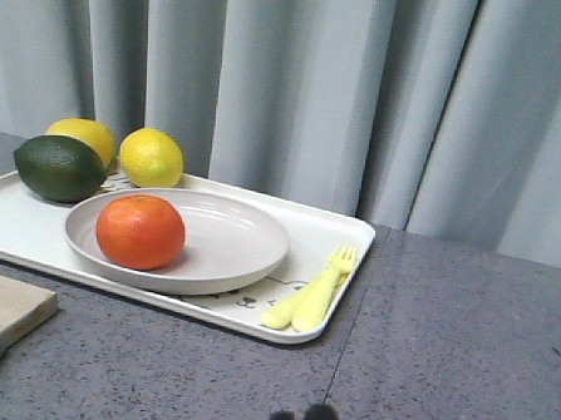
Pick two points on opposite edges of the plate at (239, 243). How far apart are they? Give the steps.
True span ≈ 19.5 cm
Edge pixels: (66, 229), (287, 254)
Span in pixels = √((287 - 66)² + (254 - 229)²) = 222 px
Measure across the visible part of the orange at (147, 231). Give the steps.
True span ≈ 7.1 cm
Edge pixels: (96, 231), (185, 231)
Span in pixels = 185 - 96 = 89 px
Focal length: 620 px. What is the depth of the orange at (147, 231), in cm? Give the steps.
Depth = focal length · true span / span in pixels = 620 · 7.1 / 89 = 49.5 cm
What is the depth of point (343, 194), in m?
0.732
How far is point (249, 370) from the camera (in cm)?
44.0
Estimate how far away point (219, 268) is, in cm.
56.2
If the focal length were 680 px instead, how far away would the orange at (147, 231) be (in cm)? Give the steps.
Depth = focal length · true span / span in pixels = 680 · 7.1 / 89 = 54.2 cm
